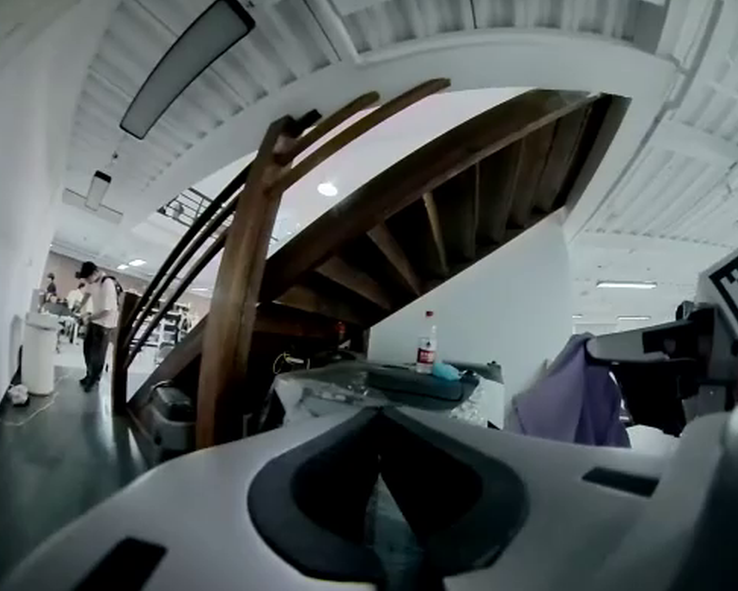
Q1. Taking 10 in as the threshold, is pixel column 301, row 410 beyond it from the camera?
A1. yes

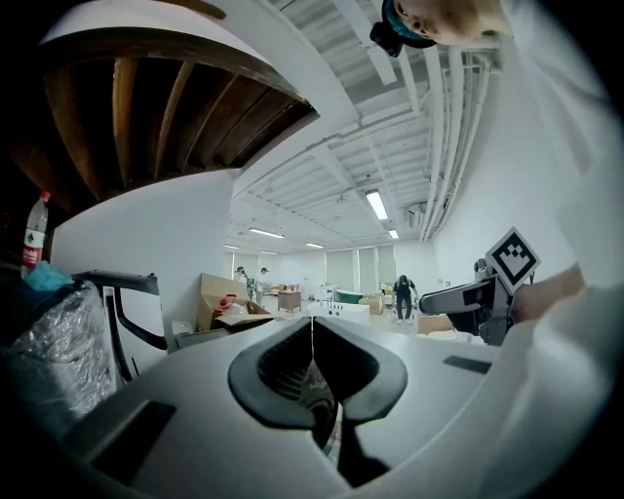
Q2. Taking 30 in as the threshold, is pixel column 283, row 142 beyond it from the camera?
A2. yes

